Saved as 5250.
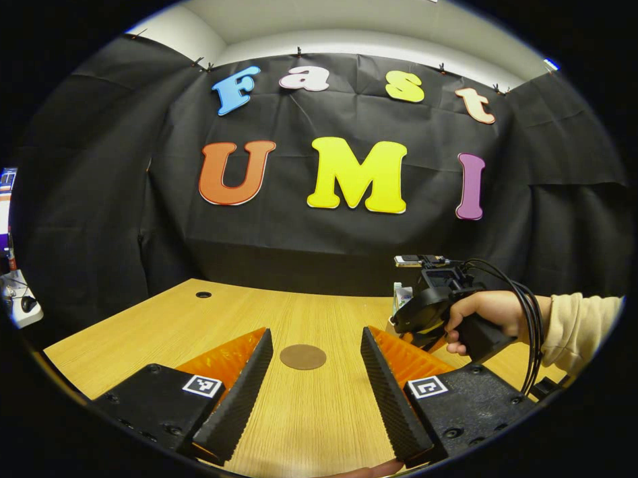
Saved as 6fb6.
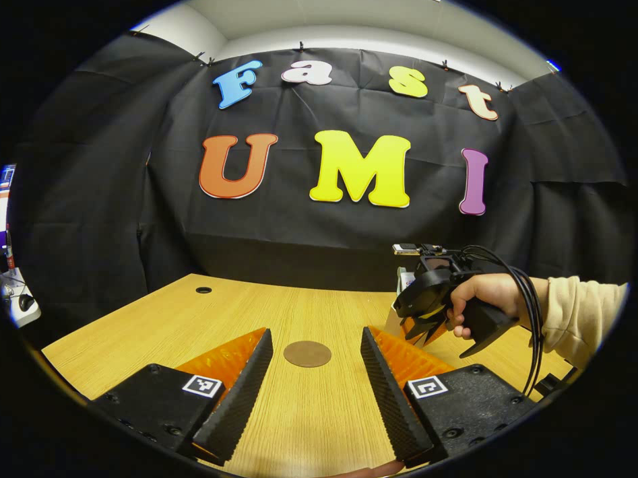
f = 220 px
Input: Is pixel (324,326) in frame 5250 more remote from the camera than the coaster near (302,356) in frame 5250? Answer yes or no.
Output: yes
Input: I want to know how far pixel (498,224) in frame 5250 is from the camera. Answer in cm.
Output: I'd estimate 66.7 centimetres.
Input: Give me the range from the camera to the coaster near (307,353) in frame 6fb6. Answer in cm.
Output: 34.5 centimetres.
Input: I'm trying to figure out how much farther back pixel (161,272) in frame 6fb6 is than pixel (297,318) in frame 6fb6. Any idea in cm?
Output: By about 17.2 centimetres.
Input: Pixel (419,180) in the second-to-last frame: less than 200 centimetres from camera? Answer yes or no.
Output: yes
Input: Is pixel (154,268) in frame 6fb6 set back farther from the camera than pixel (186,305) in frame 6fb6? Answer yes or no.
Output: yes
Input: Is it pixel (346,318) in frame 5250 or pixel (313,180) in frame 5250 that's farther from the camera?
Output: Pixel (313,180) in frame 5250 is the farther one.
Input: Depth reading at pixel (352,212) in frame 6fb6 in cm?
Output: Roughly 70.8 centimetres.
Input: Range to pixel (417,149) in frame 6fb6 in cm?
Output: Looks like 69.5 centimetres.
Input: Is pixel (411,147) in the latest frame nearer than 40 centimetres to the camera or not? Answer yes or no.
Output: no
